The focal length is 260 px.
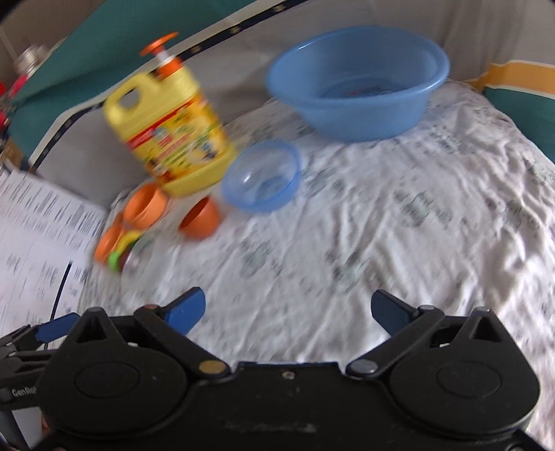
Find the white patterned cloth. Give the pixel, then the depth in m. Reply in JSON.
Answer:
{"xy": [398, 226], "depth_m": 0.251}

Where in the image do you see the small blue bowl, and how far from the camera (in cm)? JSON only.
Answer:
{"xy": [262, 177], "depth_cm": 37.4}

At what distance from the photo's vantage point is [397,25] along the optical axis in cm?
33.7

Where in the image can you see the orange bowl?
(145, 206)

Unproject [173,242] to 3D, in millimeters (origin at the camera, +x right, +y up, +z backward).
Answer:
(-175, -19, -372)

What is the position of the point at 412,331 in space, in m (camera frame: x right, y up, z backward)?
(0.040, -0.032, -0.070)

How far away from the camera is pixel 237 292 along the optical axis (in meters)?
0.28

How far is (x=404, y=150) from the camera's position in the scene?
303 mm

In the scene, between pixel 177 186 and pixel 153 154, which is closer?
pixel 153 154

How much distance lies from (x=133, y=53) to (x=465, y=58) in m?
0.67

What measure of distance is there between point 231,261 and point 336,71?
0.39m

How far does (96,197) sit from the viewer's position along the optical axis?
1.960ft

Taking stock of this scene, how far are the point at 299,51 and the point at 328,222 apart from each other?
1.058 feet

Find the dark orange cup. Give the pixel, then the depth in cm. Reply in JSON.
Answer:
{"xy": [200, 219], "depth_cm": 31.4}

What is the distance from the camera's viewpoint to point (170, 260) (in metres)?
0.35

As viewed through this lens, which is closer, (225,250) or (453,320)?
(453,320)

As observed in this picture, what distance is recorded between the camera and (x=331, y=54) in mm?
391

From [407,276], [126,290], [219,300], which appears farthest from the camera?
[126,290]

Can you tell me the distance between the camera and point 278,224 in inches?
12.45

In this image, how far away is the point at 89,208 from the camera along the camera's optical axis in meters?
0.59

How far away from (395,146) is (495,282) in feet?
0.71
